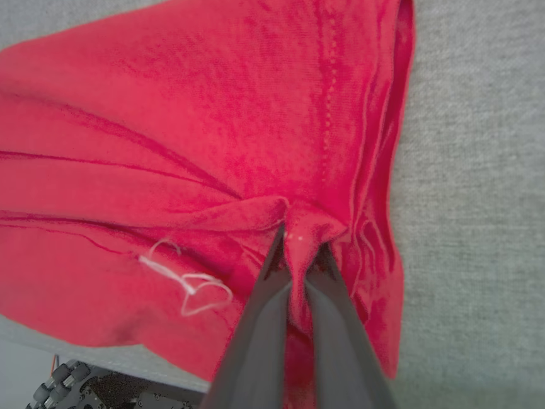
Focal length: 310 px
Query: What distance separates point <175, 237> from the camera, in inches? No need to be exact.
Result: 5 in
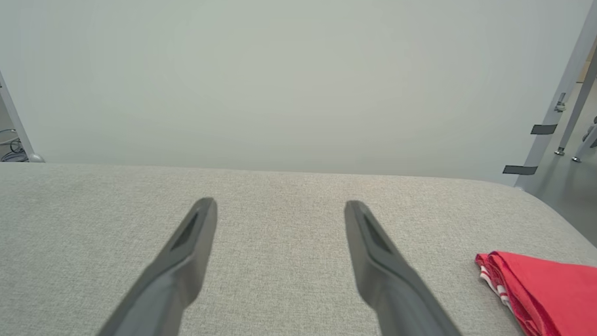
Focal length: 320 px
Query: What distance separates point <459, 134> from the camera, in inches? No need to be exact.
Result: 27 in
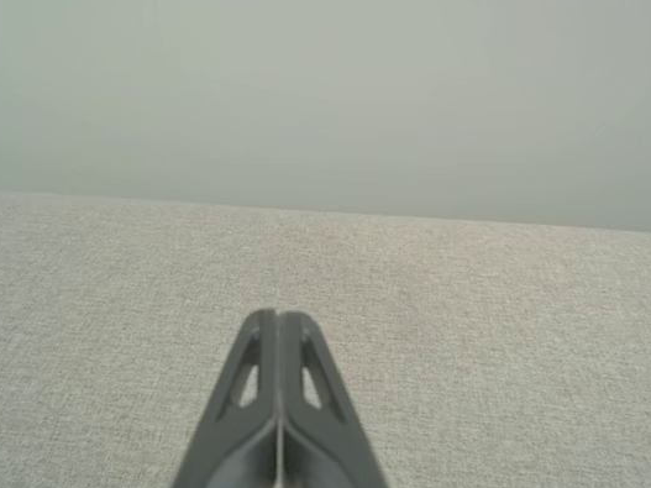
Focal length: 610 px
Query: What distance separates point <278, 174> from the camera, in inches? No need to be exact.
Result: 28 in
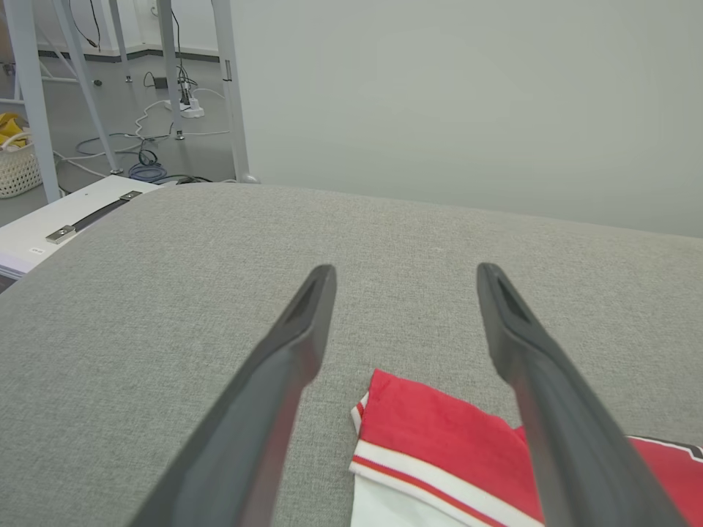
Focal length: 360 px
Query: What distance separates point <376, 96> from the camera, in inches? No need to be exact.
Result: 24 in
